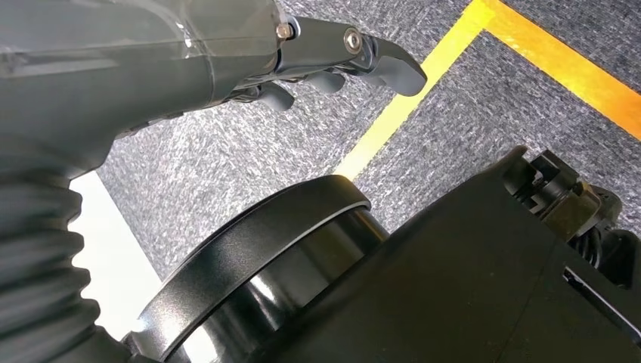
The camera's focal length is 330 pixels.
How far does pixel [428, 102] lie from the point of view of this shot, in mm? ~403 millimetres.
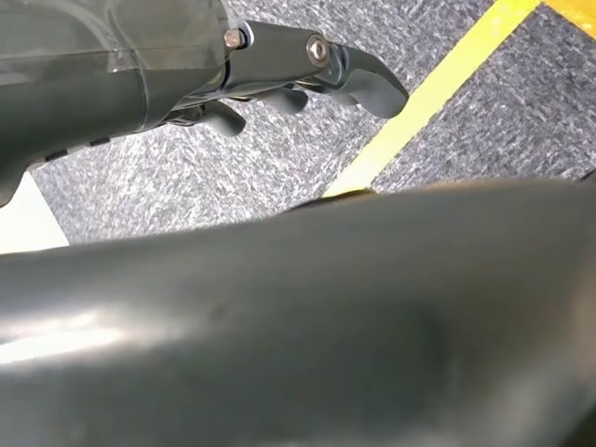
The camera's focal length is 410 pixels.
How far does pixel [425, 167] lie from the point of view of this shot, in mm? ~402 millimetres.
